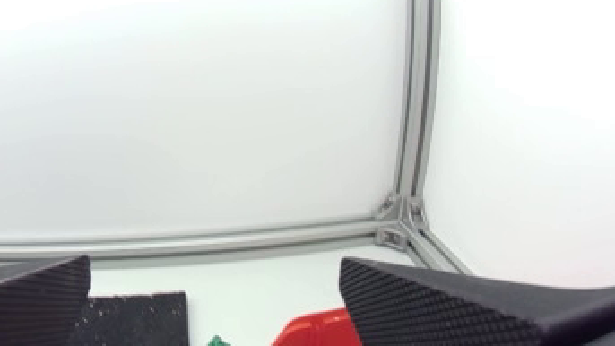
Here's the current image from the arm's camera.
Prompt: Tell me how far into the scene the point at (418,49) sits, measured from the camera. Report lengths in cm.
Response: 58.5

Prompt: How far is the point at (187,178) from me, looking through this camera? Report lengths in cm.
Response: 59.5

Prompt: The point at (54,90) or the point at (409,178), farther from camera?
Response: point at (409,178)

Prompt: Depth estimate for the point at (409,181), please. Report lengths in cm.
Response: 66.8

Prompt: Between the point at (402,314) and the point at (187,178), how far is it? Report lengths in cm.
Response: 55.4

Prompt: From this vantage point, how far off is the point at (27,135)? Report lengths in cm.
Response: 49.0

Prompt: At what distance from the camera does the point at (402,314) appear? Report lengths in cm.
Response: 7.9

